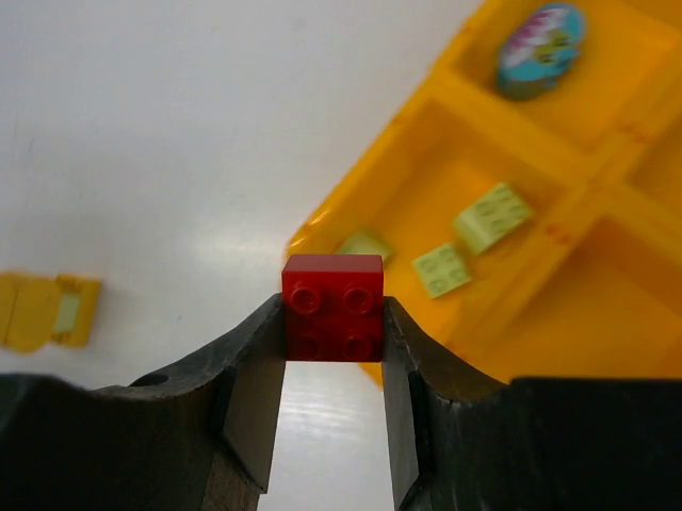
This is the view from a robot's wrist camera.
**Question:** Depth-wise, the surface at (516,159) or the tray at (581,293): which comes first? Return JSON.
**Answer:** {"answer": "surface at (516,159)"}

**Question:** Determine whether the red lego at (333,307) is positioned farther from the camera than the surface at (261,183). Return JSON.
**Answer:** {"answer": false}

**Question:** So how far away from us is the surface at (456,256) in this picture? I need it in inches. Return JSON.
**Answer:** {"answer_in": 11.5}

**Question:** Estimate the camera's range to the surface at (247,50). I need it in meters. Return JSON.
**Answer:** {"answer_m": 0.371}

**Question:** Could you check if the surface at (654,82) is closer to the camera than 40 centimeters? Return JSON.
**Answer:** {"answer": true}

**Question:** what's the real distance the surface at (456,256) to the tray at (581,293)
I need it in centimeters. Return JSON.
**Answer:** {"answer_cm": 9.0}

